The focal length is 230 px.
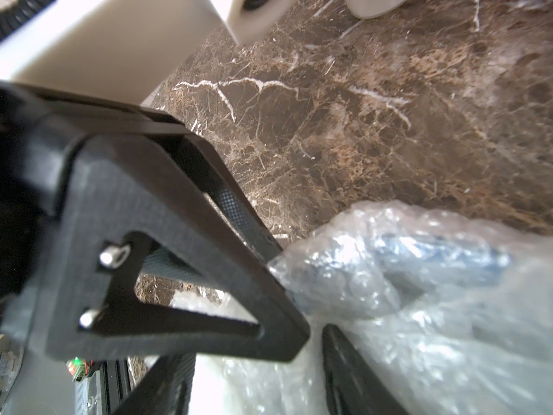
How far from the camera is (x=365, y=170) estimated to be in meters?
0.162

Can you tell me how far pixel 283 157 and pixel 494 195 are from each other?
0.448ft

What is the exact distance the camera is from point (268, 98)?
24.4cm

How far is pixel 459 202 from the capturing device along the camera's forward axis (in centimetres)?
12.9

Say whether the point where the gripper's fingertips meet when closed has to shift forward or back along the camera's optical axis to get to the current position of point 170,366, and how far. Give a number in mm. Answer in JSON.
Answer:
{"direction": "back", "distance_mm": 25}

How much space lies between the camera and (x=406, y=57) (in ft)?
0.552

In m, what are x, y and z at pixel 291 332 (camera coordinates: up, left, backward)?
(-0.038, -0.005, -0.077)

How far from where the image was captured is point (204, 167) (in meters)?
0.098

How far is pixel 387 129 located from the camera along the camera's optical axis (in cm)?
16.2

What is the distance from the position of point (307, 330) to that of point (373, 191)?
10.4 centimetres

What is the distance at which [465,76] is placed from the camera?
5.69 inches

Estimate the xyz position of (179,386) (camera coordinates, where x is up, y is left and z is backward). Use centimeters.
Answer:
(-5.8, 3.4, -7.8)

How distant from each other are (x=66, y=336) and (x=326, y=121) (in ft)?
0.629

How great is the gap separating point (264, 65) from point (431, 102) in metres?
0.182

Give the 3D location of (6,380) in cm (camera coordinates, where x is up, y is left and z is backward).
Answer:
(-36.5, 61.1, -47.6)

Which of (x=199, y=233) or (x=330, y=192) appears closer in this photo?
(x=199, y=233)

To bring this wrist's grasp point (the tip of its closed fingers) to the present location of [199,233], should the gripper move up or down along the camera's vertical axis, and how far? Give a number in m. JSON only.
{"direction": "up", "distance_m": 0.044}

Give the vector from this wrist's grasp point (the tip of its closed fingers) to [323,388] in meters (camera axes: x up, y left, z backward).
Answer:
(-0.020, -0.027, -0.004)

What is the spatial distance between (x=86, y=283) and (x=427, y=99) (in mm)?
190

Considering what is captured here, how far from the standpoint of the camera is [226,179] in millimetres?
100

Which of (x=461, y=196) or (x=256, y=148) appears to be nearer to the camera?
(x=461, y=196)

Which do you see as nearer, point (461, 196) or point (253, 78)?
point (461, 196)

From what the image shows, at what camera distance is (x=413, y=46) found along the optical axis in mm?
168

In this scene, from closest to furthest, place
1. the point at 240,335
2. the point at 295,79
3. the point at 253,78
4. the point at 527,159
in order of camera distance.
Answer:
the point at 240,335, the point at 527,159, the point at 295,79, the point at 253,78

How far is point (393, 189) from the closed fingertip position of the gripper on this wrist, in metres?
0.113

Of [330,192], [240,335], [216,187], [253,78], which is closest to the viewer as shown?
[240,335]

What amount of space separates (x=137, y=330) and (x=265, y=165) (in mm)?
170
